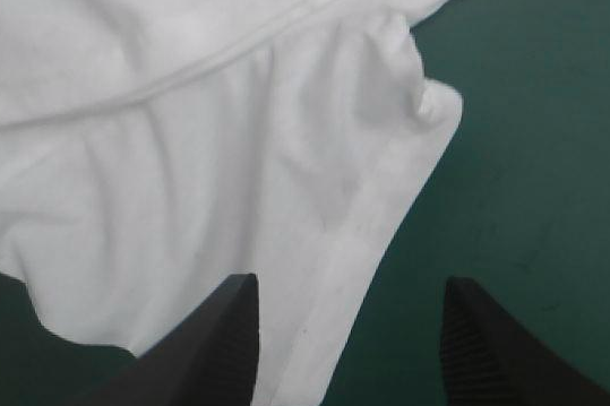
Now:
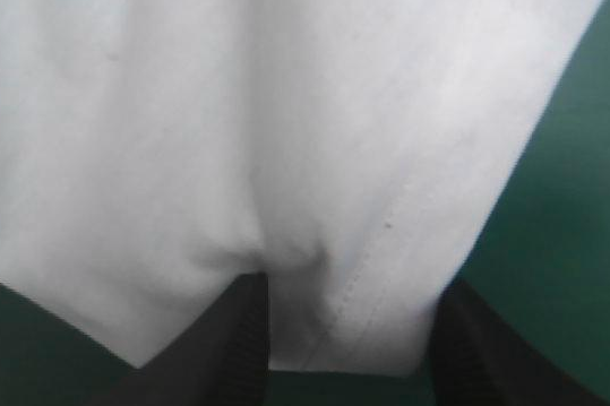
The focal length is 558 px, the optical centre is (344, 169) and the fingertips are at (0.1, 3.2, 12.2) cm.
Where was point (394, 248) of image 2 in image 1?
[307, 342]
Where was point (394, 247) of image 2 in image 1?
[307, 341]
